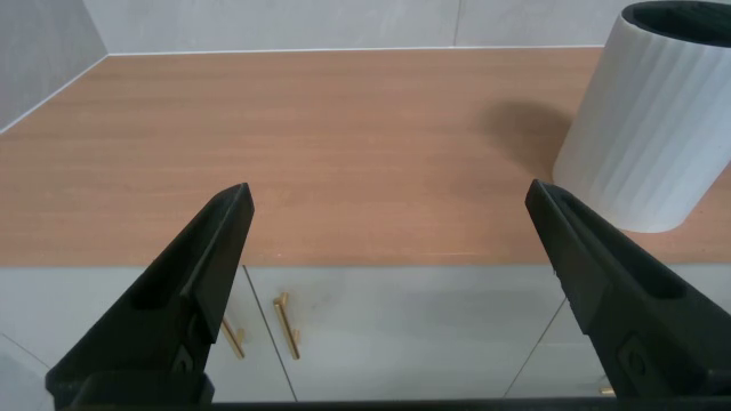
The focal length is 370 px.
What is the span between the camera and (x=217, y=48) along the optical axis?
835 millimetres

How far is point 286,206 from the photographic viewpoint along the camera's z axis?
1.510ft

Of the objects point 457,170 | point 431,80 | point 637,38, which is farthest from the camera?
point 431,80

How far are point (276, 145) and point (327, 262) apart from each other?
0.782 feet

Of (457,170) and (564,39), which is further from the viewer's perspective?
(564,39)

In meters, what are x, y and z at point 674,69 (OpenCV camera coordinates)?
(0.264, -0.118, 0.313)

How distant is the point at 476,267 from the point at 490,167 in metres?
0.172

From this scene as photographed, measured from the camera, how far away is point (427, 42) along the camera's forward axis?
2.747ft

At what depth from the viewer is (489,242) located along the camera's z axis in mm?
412

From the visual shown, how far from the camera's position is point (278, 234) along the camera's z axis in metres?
0.425

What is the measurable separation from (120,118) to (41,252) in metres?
0.298

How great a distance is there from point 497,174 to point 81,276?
518 millimetres

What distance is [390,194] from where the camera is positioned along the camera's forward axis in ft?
1.554

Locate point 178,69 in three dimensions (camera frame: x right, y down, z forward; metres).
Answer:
(-0.385, -0.289, 0.772)

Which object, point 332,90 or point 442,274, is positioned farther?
point 332,90

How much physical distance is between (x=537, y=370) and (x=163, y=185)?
2.310 ft

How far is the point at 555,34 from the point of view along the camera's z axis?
2.705 ft

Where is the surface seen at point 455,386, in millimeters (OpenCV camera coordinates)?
(184, 360, 746)

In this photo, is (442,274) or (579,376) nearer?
(442,274)

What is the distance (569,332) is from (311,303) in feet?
1.320

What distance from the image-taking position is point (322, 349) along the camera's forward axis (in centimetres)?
58.5

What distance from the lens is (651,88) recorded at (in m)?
0.332

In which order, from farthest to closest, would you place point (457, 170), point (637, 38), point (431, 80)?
point (431, 80)
point (457, 170)
point (637, 38)
